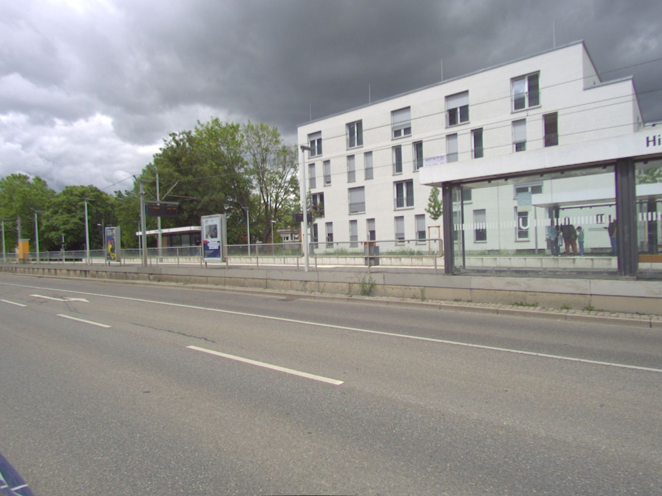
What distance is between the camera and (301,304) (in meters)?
12.4

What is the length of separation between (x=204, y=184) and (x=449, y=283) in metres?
37.0

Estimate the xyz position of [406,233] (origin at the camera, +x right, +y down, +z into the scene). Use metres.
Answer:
(6.44, -1.22, 35.61)

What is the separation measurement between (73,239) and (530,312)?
84.9m

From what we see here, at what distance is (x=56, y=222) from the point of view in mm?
74724

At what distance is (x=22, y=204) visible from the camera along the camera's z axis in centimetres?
7627

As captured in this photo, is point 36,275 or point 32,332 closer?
point 32,332

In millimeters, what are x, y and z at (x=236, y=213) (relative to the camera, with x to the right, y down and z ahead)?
(-14663, -5139, 63190)

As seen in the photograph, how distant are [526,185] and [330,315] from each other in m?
6.28

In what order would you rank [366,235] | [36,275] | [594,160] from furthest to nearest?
[366,235] → [36,275] → [594,160]

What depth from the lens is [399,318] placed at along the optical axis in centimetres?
961

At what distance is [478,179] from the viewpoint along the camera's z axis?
9.70 m

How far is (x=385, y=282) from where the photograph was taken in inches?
448

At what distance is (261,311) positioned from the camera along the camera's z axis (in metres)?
11.2

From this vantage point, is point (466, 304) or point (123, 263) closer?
point (466, 304)

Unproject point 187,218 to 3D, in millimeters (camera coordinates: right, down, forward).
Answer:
(-14340, -2897, 40648)

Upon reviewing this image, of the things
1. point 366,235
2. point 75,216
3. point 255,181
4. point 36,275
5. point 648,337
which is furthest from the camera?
point 75,216

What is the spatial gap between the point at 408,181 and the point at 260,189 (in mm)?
24226

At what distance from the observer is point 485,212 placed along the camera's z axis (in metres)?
31.6

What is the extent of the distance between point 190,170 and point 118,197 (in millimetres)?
25011

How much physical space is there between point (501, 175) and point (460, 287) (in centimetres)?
268

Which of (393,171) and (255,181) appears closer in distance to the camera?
(393,171)

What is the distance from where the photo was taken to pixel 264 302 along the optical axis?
13347 millimetres
